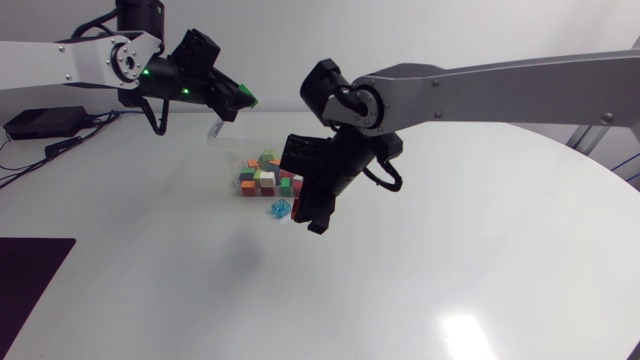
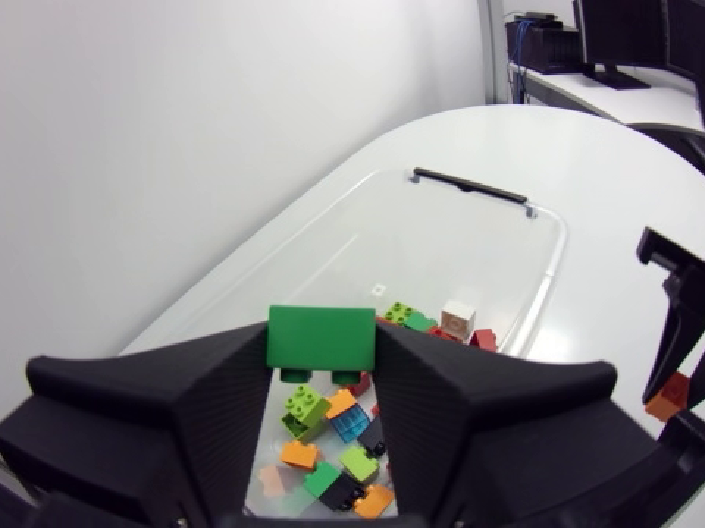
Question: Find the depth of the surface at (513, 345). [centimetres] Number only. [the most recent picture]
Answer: 16

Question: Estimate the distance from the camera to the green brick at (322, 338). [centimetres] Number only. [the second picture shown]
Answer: 9

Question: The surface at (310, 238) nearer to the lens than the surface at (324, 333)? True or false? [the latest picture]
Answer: false

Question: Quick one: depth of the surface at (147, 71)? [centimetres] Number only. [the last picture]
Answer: 33

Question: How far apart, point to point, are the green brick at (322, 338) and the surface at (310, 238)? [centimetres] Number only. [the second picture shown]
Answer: 18

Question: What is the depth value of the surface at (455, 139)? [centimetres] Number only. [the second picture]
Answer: 70

